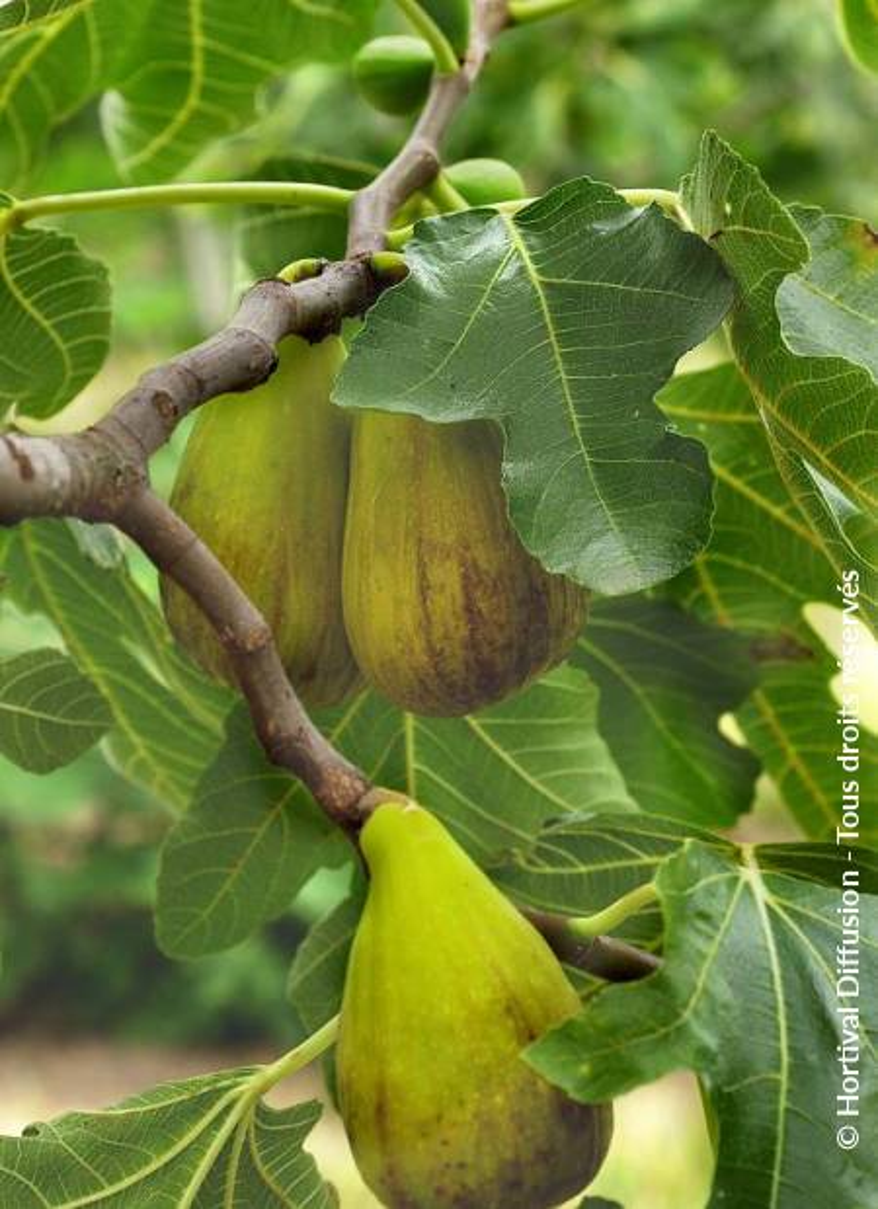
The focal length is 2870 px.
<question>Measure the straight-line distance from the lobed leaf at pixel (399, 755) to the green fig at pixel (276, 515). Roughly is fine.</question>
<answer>approximately 120 mm</answer>
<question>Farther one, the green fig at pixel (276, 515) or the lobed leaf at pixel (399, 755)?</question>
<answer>the lobed leaf</answer>
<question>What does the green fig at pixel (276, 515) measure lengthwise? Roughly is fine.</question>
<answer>approximately 79 mm</answer>
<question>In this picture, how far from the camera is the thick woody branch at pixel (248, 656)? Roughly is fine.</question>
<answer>approximately 594 mm</answer>
